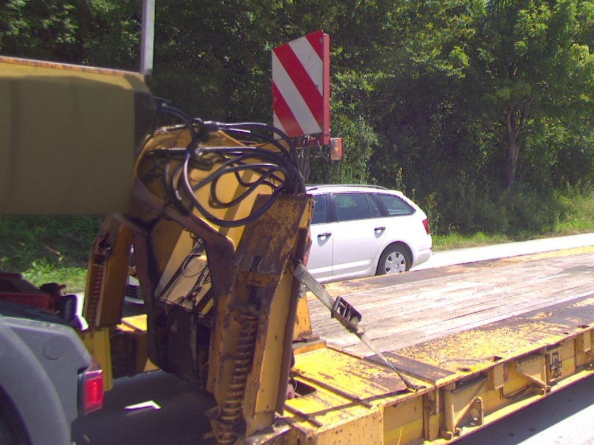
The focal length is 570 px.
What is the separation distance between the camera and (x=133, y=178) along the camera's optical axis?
2229 millimetres

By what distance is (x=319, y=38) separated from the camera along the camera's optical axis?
2422 mm

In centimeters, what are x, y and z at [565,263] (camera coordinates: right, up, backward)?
(308, -47, -619)

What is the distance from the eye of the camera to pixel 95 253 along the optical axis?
4.38 metres

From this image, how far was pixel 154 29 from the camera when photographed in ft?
8.06

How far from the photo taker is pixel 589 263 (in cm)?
615

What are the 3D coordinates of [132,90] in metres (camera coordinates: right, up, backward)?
(-0.56, 0.44, -2.04)

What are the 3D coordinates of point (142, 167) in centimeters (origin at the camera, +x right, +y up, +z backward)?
(-55, 20, -216)

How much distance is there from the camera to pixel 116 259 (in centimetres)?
418

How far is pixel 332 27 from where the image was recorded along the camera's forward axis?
90.5 inches

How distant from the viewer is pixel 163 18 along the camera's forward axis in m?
2.45

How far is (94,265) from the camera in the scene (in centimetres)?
442

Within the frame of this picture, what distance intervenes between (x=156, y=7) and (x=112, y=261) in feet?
6.98
